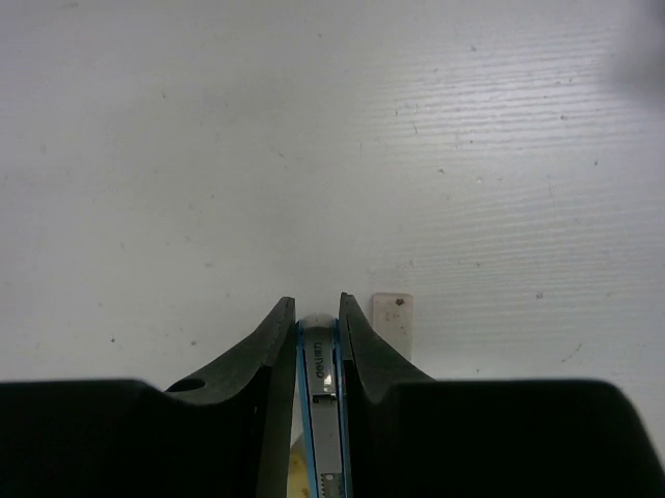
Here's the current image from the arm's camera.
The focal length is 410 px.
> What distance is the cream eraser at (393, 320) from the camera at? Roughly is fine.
21 cm
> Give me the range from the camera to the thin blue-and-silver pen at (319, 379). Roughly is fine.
15 cm
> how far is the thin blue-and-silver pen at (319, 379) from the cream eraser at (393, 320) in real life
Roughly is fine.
7 cm
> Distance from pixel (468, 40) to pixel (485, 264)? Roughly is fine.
11 cm
